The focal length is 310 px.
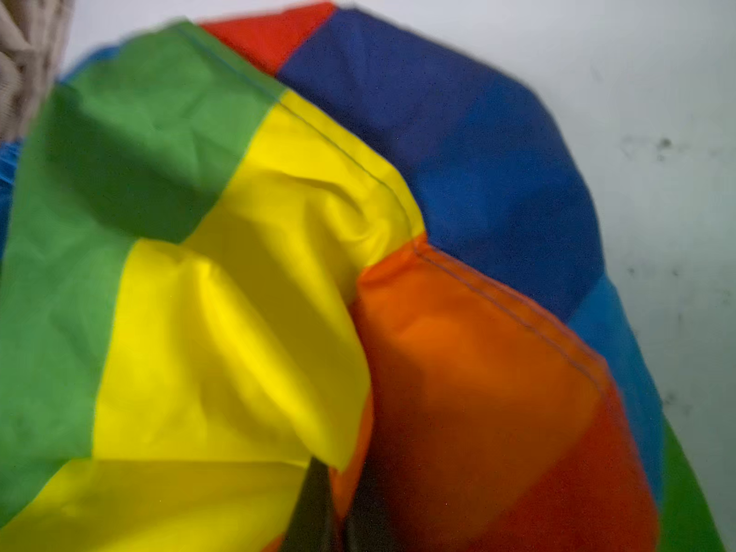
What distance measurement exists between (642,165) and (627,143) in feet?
0.047

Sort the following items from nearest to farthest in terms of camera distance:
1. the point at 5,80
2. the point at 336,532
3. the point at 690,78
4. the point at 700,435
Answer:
the point at 336,532
the point at 700,435
the point at 690,78
the point at 5,80

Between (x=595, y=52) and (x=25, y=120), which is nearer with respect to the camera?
(x=595, y=52)

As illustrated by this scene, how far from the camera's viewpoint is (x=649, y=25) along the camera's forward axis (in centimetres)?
20.3

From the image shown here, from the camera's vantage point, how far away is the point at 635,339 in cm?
15.6

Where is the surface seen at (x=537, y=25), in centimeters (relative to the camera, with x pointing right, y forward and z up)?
(10.8, 20.9, 15.2)

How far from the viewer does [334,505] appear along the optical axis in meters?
0.067

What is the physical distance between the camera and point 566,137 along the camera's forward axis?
18.6cm

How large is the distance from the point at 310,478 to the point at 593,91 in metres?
0.238

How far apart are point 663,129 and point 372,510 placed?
0.760 feet

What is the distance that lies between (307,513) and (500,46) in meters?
0.252

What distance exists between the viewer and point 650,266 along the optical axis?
0.541ft

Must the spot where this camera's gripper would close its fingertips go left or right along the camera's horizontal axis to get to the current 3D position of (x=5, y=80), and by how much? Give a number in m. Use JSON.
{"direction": "left", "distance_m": 0.293}

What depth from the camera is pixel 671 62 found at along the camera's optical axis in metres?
0.195

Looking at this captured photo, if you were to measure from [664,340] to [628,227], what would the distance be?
53 millimetres

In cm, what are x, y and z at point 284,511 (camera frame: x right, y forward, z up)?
(-2.8, 9.9, -7.2)

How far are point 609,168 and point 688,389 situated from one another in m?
0.105

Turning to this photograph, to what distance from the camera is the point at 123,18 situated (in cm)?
25.9

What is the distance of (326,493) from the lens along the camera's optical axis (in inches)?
2.74

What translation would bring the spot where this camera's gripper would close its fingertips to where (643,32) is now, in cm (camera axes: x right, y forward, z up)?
(17.5, 10.8, 18.7)

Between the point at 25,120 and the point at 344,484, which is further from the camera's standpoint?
the point at 25,120

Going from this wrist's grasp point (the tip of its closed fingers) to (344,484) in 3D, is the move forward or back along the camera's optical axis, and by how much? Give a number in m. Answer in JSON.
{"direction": "back", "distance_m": 0.022}

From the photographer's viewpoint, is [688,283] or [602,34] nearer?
[688,283]

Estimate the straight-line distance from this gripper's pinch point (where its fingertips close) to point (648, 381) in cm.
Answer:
14.3

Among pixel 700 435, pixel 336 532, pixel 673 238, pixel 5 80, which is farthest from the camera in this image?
pixel 5 80

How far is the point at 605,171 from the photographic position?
180 mm

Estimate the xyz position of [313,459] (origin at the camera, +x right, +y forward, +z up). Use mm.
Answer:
(-15, 79, -44)
